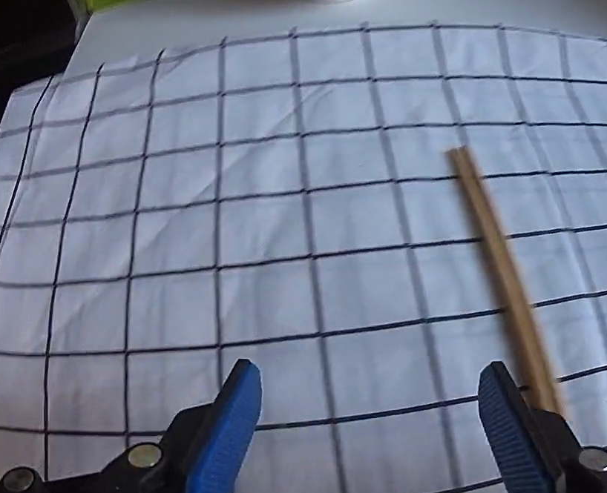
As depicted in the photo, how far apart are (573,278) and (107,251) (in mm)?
247

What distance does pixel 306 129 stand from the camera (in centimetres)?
25.9

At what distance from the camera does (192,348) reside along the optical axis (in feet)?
0.666

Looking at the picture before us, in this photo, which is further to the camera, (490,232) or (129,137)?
(129,137)

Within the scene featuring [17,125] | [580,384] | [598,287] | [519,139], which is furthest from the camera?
[17,125]

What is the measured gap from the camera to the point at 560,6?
333 millimetres

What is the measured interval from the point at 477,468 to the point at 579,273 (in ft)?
0.379

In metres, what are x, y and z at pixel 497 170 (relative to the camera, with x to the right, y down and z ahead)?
(0.109, -0.044, 0.239)

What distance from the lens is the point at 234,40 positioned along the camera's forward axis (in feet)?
0.924

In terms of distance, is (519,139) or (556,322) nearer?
(556,322)

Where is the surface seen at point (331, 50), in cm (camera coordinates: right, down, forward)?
(1.5, -12.7, 27.5)

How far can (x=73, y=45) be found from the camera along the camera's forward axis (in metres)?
0.335

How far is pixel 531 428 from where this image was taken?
0.081 metres

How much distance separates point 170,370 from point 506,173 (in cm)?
20.6

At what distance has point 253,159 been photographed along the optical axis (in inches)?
9.93

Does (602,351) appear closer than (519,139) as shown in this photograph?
Yes

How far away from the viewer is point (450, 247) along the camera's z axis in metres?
0.218

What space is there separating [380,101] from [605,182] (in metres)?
0.149

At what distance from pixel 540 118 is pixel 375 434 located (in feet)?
0.718

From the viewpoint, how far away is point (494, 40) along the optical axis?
26.9cm

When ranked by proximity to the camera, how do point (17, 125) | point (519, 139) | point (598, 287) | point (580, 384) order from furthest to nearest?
point (17, 125) > point (519, 139) > point (598, 287) > point (580, 384)

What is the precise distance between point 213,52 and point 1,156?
0.166 meters

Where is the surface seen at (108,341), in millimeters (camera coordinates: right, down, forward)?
(-97, 46, 207)
